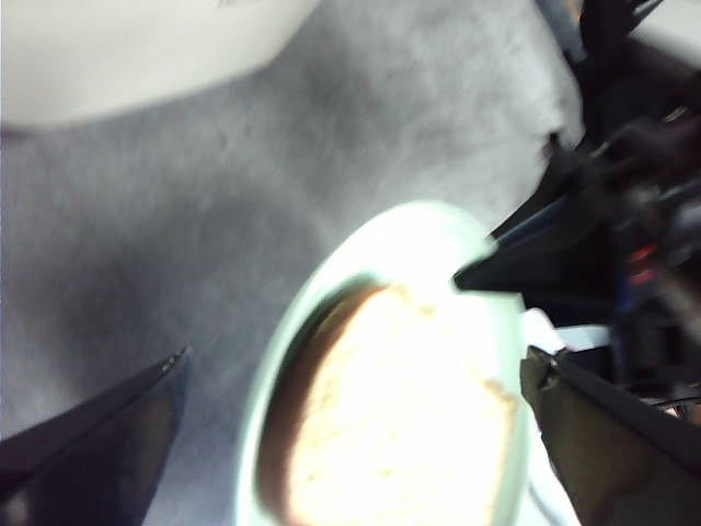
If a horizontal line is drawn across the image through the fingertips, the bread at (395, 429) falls below it.
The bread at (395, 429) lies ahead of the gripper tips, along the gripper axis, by 0.019 m.
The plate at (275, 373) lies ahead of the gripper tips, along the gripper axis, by 0.008 m.
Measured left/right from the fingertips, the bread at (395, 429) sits 0.012 m right.
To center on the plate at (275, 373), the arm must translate left.
